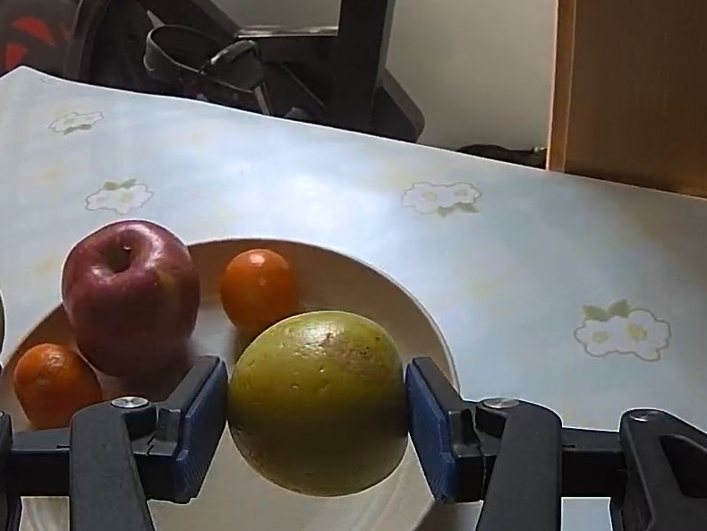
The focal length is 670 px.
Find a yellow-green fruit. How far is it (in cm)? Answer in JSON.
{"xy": [317, 402], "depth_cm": 12.5}
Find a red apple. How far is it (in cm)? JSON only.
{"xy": [129, 290], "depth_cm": 25.9}
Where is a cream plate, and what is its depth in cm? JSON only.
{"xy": [420, 317], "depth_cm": 26.8}
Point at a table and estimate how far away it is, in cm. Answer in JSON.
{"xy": [706, 272], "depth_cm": 29.9}
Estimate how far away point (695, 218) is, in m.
0.34
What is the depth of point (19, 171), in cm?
46.5
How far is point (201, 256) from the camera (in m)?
0.32
